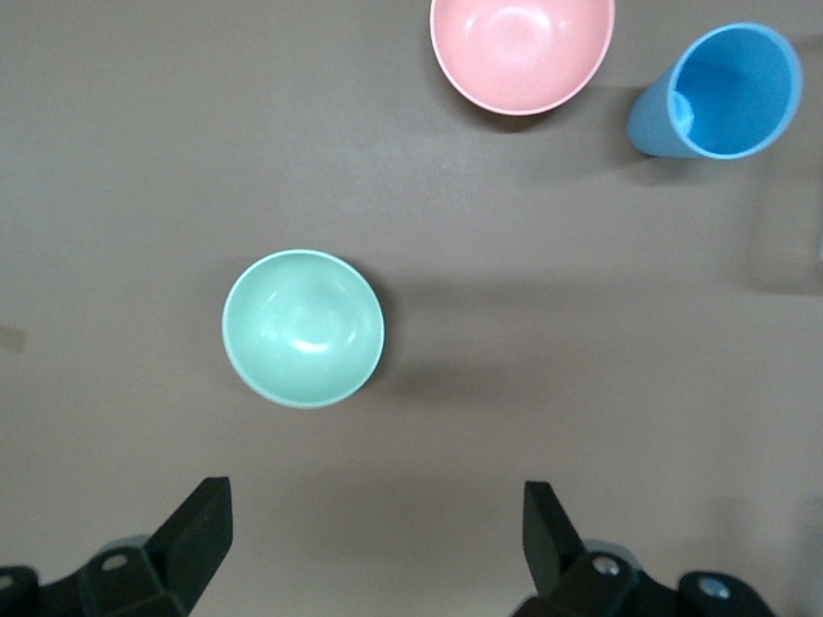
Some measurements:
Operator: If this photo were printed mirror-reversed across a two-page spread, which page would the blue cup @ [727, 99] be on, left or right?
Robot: left
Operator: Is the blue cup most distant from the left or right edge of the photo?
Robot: left
